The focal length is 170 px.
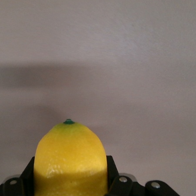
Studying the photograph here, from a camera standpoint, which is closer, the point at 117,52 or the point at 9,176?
the point at 117,52

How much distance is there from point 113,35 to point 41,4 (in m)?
0.086

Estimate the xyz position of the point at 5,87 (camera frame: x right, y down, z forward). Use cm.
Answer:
(-11.1, -1.2, 19.6)

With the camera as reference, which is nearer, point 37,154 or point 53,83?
point 37,154

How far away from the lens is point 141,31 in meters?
0.201

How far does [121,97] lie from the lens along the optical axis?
0.216 metres

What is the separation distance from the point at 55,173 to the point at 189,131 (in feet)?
0.653

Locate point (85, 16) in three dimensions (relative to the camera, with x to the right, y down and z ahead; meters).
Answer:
(-0.014, -0.091, 0.189)

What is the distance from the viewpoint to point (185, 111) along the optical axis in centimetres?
23.1

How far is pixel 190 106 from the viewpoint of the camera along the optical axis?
0.756ft

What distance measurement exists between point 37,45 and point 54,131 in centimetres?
11.0

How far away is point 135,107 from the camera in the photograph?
22.1 cm

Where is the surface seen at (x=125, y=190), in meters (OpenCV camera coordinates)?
(0.016, 0.055, 0.102)

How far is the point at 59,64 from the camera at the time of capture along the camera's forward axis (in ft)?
0.648

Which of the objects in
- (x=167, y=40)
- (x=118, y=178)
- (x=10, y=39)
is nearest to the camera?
(x=118, y=178)

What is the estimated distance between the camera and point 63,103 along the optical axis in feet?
0.685

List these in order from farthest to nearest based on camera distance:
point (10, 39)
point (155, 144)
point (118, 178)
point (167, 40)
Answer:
1. point (155, 144)
2. point (167, 40)
3. point (10, 39)
4. point (118, 178)

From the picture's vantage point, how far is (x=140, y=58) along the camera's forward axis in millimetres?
208

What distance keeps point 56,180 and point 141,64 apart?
0.523 ft

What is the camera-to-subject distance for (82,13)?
0.188 metres

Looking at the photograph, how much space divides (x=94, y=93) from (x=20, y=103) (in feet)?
0.304

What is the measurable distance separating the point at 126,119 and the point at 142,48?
0.292 ft
